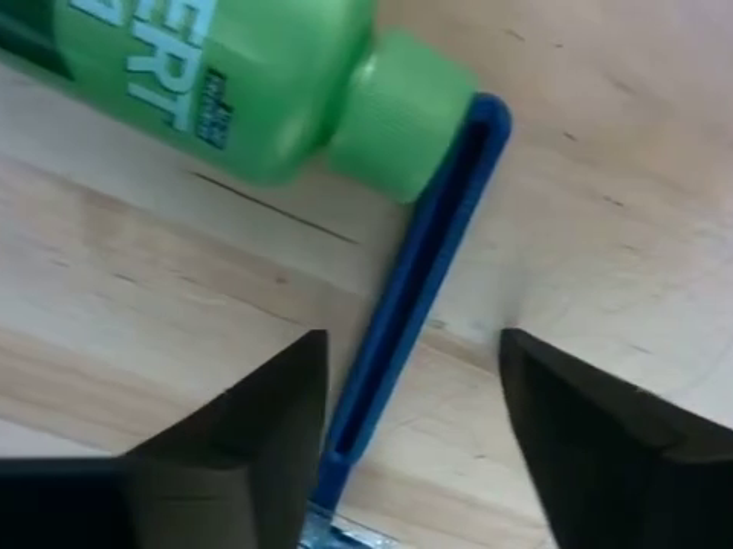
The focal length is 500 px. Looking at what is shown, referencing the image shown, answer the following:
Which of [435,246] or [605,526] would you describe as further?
[435,246]

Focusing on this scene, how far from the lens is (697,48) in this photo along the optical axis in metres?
0.077

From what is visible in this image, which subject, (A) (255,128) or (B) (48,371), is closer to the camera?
(A) (255,128)

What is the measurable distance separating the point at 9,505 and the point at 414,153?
2.18 inches

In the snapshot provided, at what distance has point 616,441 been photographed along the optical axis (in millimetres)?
64

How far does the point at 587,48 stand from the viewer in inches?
3.08

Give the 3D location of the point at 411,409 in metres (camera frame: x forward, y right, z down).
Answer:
(0.116, 0.011, 0.032)

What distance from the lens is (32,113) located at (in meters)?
0.091

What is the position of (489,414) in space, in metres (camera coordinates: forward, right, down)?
(0.115, 0.029, 0.032)

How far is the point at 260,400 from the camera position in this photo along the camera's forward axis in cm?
7.3

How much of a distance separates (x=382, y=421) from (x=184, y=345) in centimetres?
4.9

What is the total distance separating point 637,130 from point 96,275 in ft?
0.357

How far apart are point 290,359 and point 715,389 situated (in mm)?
92

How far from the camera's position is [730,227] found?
0.294 feet

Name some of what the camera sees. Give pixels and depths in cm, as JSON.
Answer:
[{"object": "blue razor", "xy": [403, 330], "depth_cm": 10.4}]

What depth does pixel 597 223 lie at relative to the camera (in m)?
0.092

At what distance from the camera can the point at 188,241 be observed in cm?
10.1

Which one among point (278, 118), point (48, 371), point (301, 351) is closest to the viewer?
point (278, 118)
